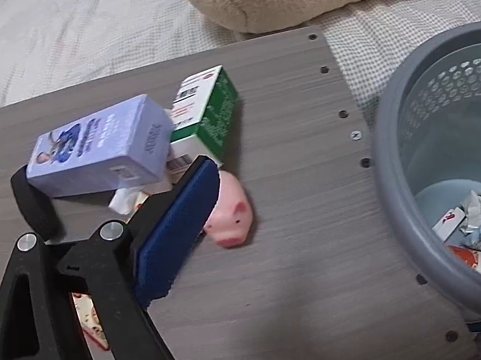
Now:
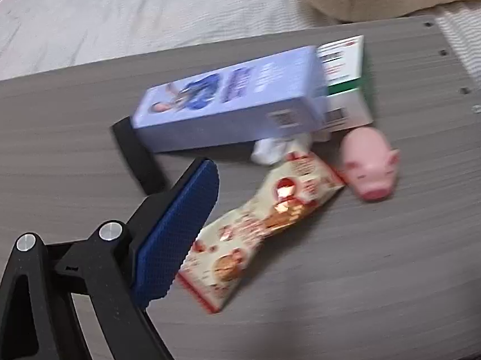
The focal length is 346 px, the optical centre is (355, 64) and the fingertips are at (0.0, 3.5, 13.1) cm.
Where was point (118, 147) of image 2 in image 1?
[15, 198]
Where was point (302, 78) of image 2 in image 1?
[129, 133]
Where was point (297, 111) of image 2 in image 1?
[130, 166]
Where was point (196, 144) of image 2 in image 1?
[75, 191]
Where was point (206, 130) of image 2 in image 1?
[75, 180]
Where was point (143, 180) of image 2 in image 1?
[36, 227]
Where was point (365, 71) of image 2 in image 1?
[214, 109]
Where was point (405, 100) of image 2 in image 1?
[278, 129]
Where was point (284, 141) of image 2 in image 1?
[134, 192]
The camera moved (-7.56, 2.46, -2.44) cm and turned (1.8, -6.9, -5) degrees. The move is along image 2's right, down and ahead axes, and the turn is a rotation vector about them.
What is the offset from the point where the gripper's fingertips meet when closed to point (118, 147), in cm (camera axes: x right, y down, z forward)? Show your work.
Match in image 1: (15, 198)
Lens distortion: too large to triangulate
Depth ≈ 19.7 cm
Right of the camera ≈ -16.6 cm
Down from the camera ≈ 5.8 cm
Offset = (right, down, depth) − fingertips = (-16.6, 5.8, 19.7) − (0.0, 3.5, 13.1) = (-16.6, 2.3, 6.6) cm
Would the fingertips close on that exact spot? no
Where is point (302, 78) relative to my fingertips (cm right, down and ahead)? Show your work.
Match in image 1: (129, 133)
Lens distortion: too large to triangulate
Depth ≈ 18.9 cm
Right of the camera = (x − centre x) × depth / focal length = (302 − 355) × 18.9 / 346 = -2.9 cm
Down from the camera = (y − centre y) × depth / focal length = (78 − 64) × 18.9 / 346 = 0.8 cm
Offset = (right, down, depth) − fingertips = (-2.9, 0.8, 18.9) − (0.0, 3.5, 13.1) = (-2.9, -2.7, 5.8) cm
Would the fingertips close on that exact spot? no
